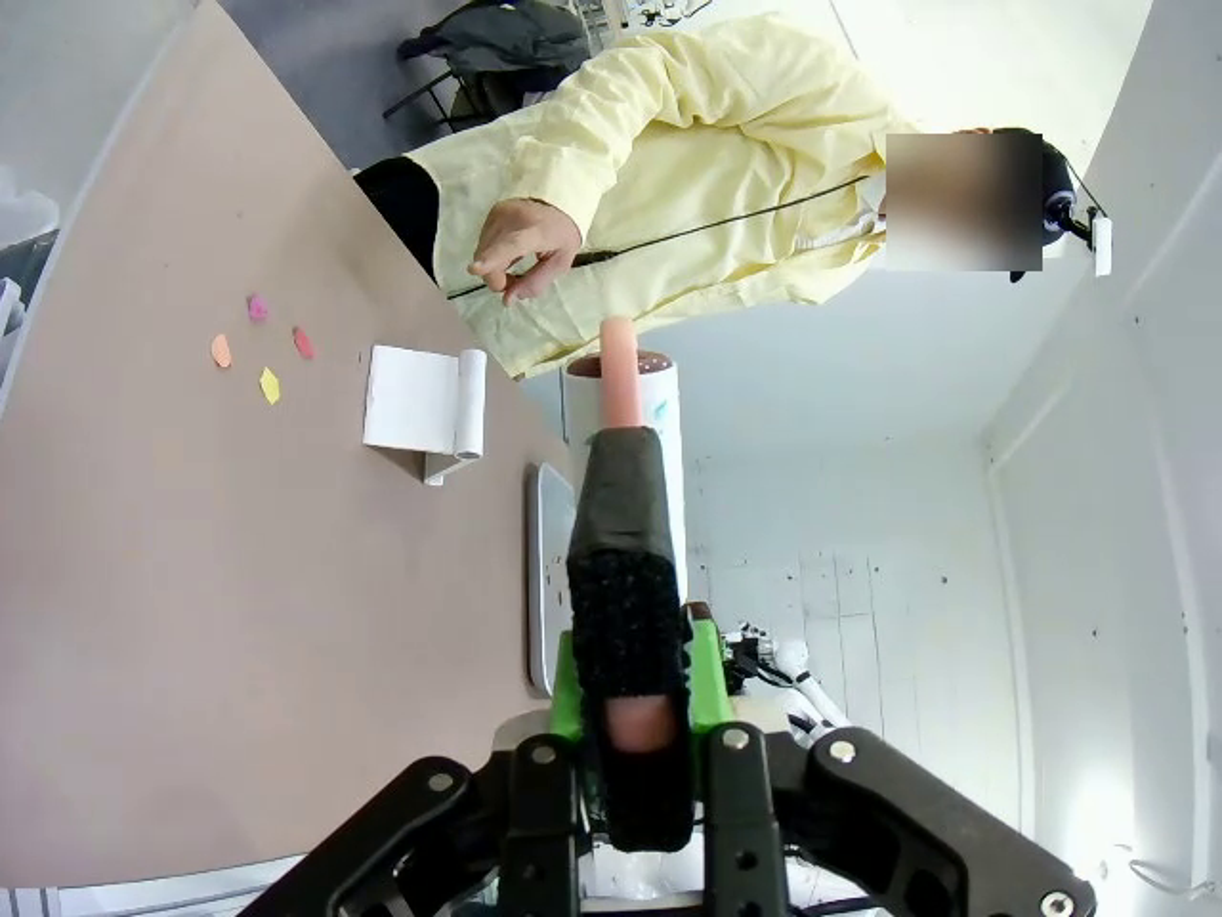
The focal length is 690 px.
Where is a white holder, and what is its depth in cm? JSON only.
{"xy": [426, 396], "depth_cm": 63.9}
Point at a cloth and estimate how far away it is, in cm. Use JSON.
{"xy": [676, 132], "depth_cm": 82.1}
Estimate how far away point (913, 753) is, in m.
3.589
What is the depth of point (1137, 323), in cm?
199.5
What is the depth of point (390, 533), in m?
0.638
